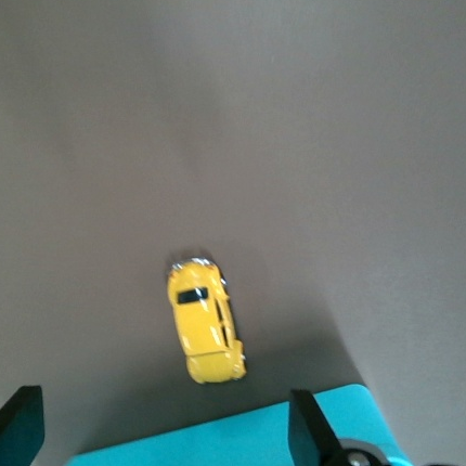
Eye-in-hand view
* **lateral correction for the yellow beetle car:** 1.3 centimetres right
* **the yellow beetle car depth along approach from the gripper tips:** 16.2 centimetres
